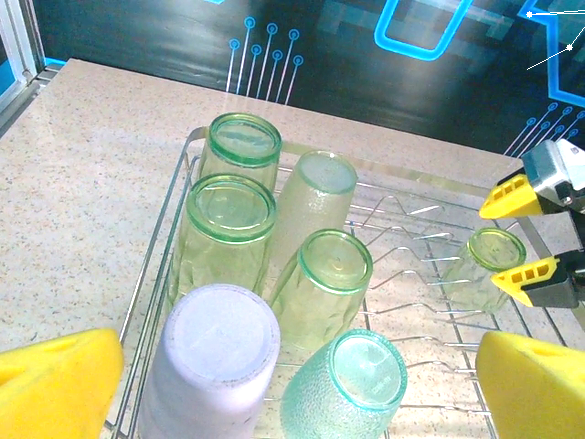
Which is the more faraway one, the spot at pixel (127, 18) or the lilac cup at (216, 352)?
My answer is the spot at pixel (127, 18).

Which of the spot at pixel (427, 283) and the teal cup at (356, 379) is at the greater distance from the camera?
The spot at pixel (427, 283) lies farther out.

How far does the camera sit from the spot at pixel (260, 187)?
Its depth is about 9.8 in.

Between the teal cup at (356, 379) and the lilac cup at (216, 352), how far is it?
Best guess: 3.7 in.

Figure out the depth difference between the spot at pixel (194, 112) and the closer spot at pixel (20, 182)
Roughly 7.0 in.

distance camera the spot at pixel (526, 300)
That's 12.7 in.

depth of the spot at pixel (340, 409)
Maybe 8.3 in.

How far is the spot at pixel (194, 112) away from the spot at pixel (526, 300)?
About 20.1 in.

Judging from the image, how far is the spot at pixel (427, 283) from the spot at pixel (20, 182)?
Estimated: 19.7 in.

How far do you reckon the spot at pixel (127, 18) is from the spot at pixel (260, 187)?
Close to 19.0 in.

